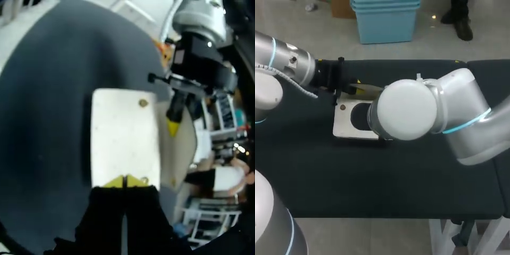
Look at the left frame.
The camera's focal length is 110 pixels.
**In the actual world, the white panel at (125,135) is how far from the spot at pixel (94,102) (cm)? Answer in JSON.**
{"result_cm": 8.1}

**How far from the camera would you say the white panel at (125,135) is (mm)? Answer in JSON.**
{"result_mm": 202}

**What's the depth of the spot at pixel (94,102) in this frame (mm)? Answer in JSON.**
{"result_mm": 197}

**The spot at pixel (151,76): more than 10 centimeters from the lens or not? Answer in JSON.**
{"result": true}

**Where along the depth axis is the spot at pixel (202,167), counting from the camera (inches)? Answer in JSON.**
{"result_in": 133.6}

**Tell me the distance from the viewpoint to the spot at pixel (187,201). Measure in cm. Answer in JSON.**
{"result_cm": 253.8}

